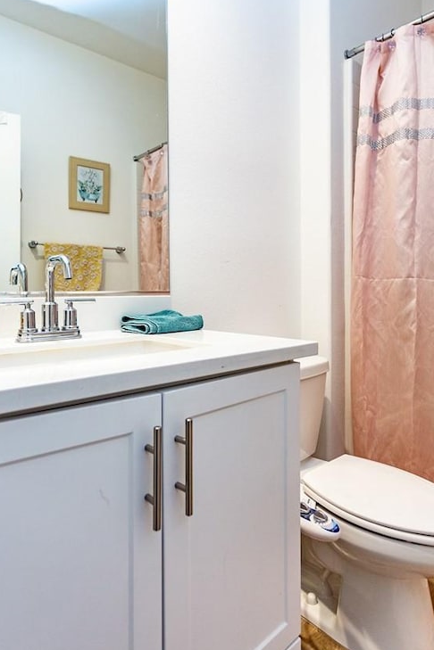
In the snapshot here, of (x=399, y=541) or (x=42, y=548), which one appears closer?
(x=42, y=548)

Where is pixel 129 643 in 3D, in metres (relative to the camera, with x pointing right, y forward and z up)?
(-0.13, 0.70, -0.47)

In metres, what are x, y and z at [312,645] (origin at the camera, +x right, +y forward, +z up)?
(0.27, 1.30, -0.88)

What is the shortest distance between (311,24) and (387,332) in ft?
3.97

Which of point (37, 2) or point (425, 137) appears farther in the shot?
point (425, 137)

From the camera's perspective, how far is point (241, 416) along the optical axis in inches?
33.3

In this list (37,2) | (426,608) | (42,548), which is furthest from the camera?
(426,608)

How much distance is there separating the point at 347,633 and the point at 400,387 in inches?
30.1

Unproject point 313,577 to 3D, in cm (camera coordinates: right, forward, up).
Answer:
(30, 143, -77)

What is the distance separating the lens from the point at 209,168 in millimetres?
1389

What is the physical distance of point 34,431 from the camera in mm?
578

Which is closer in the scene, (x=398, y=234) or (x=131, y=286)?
(x=131, y=286)

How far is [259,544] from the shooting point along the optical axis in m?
0.90

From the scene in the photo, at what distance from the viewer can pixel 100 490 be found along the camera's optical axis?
0.65 metres

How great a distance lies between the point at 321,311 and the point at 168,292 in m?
0.67

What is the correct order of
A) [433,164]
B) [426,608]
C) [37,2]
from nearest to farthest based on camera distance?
[37,2], [426,608], [433,164]

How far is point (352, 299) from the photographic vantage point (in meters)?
1.70

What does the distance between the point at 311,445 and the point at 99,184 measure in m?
1.07

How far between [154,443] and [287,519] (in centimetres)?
43

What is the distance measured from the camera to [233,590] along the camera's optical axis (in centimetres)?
86

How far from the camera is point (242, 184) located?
4.89 ft

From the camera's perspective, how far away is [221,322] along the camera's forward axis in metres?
1.47

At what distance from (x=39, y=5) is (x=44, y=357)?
86 centimetres
